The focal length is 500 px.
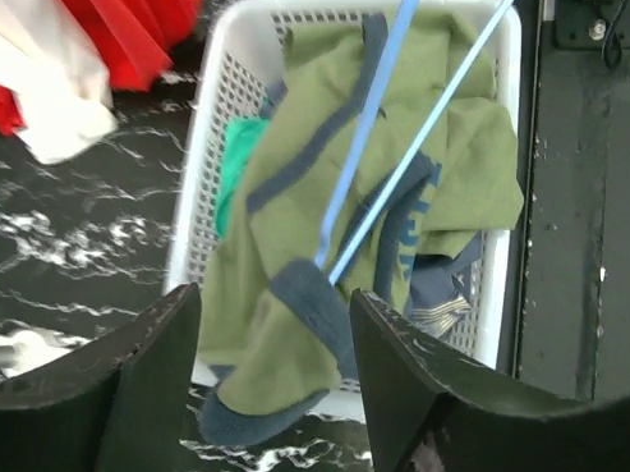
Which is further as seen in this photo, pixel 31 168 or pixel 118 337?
pixel 31 168

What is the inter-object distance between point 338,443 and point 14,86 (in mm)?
500

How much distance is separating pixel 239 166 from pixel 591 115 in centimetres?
33.2

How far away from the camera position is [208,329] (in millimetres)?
381

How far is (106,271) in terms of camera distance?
552 millimetres

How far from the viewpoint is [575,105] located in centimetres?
48.5

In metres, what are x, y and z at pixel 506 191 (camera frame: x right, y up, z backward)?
(0.134, 0.031, -0.358)

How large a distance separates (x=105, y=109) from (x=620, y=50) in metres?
0.53

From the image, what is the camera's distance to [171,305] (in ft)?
0.39

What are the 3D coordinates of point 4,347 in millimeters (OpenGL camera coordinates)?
(-324, -116, -495)

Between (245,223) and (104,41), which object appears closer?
(245,223)

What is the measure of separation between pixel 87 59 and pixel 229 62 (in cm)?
15.8

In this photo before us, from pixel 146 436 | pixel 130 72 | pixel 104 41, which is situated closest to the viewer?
pixel 146 436

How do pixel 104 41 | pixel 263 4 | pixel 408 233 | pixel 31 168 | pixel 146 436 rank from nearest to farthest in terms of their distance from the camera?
pixel 146 436, pixel 408 233, pixel 263 4, pixel 104 41, pixel 31 168

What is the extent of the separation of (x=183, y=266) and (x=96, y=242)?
0.645 feet

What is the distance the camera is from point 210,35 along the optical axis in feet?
1.89

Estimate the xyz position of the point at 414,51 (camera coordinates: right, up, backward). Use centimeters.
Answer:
(7.1, 13.2, -36.2)

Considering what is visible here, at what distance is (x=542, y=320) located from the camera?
46.0 centimetres

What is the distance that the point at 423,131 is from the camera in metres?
0.33

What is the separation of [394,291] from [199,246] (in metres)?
0.18

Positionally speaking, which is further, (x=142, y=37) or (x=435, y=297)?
(x=142, y=37)

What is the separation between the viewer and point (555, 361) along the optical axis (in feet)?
1.48

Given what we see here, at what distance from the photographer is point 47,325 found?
1.820 feet
